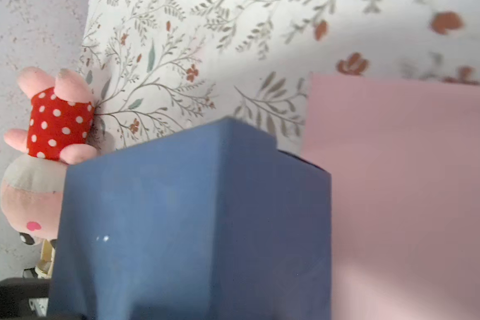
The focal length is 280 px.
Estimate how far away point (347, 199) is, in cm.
14.5
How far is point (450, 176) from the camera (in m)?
0.117
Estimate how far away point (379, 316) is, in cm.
13.1
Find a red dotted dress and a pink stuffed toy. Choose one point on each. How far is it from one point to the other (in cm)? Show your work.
Red dotted dress: pixel (61, 121), depth ≈ 31.7 cm
Pink stuffed toy: pixel (53, 147), depth ≈ 31.8 cm
Gap across the image ≈ 2.9 cm
Depth gap = 31.8 - 31.7 = 0.1 cm
Straight-line distance = √(gap across the image² + depth gap²) = √(2.9² + 0.1²) = 2.9 cm
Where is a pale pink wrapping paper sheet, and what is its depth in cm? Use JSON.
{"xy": [467, 171], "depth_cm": 11.4}
